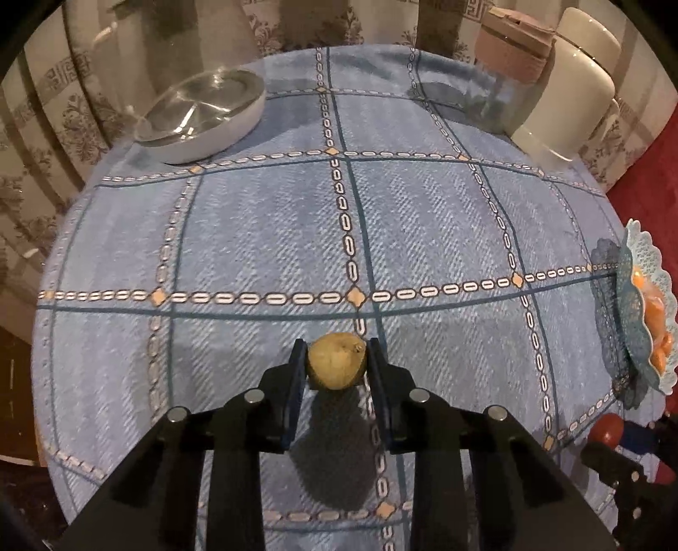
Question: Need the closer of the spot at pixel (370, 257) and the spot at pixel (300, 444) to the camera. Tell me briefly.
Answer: I'd say the spot at pixel (300, 444).

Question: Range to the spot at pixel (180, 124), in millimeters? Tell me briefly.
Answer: I'd estimate 193 mm.

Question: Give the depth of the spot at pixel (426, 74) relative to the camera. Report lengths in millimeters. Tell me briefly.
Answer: It's roughly 270 mm from the lens.

